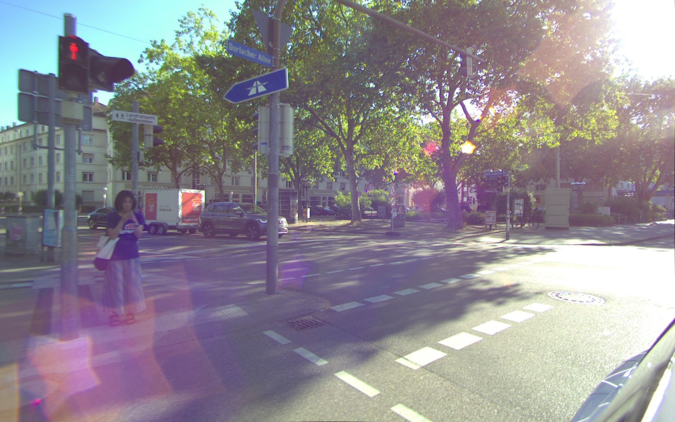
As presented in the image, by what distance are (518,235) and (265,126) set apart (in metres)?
16.4

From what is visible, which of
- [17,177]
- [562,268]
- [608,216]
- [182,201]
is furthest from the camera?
[17,177]

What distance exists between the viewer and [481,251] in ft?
36.8

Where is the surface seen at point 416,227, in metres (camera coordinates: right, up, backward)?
(5.64, -1.36, -23.66)

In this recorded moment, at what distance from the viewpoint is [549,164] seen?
176 ft

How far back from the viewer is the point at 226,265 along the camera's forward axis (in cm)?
886

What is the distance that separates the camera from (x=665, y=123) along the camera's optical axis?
149 ft

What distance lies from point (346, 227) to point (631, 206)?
30.7 m

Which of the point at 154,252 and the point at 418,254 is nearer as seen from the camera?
the point at 418,254

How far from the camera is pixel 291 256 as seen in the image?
10.2 metres

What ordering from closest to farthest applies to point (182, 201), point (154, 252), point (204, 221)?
point (154, 252) < point (204, 221) < point (182, 201)

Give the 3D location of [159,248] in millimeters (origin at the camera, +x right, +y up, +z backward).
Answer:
(-6237, -1440, -12513)

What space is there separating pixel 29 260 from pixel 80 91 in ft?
23.5

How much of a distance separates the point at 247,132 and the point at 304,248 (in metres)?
17.7

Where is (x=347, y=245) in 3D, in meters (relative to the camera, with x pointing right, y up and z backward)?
(0.54, -1.36, -12.76)

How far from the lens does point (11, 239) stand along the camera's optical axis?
9148 mm

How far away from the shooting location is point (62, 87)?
3583 mm

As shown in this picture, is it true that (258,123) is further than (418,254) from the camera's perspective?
No

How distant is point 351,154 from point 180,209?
47.0 feet

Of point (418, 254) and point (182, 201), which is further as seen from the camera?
point (182, 201)

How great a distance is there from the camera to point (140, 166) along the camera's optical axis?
45.1 metres

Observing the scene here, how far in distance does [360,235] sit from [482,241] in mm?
5874

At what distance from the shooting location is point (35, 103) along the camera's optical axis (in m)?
8.33
